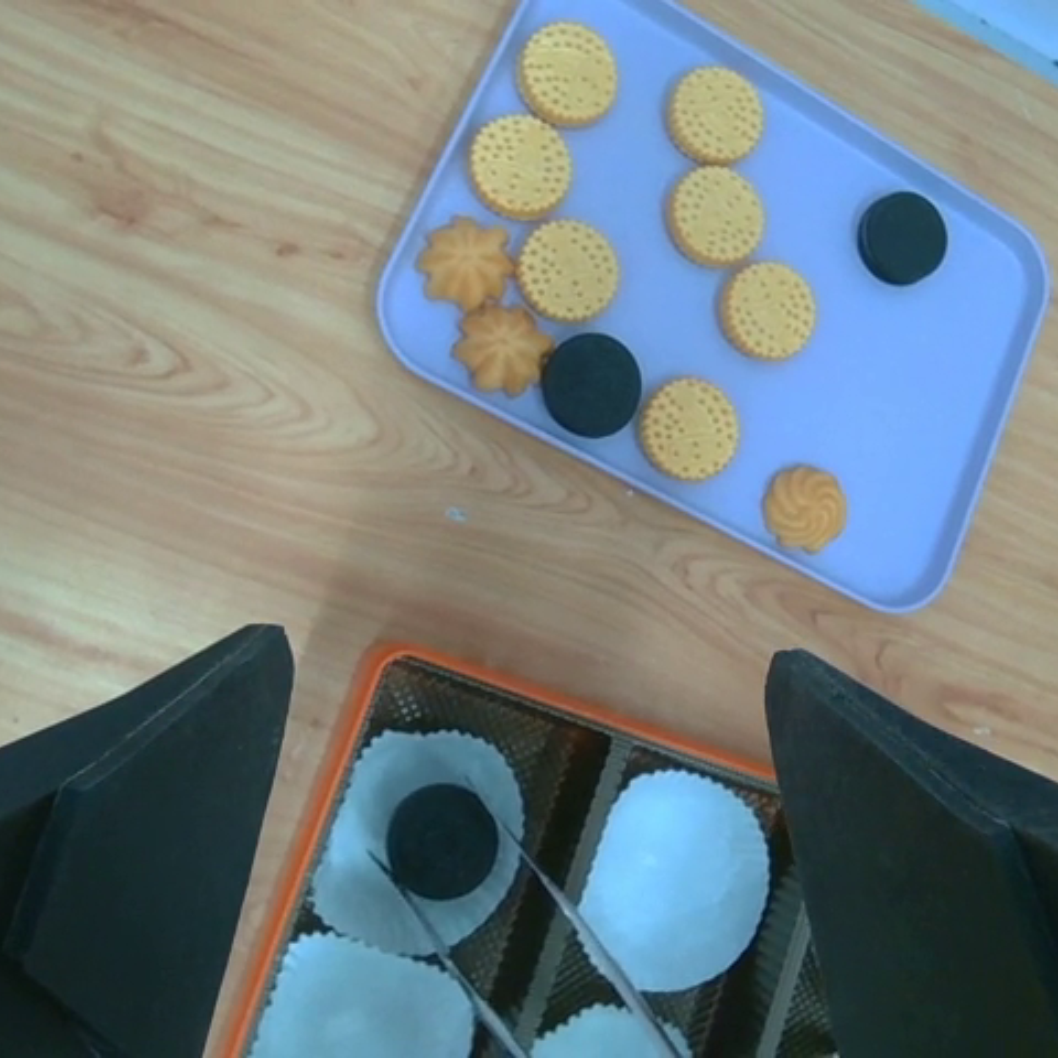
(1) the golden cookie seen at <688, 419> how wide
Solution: about 46 millimetres
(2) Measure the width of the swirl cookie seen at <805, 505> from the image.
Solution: about 42 millimetres
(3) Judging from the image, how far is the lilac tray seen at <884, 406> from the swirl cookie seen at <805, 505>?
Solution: about 72 millimetres
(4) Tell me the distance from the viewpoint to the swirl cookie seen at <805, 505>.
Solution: about 457 millimetres
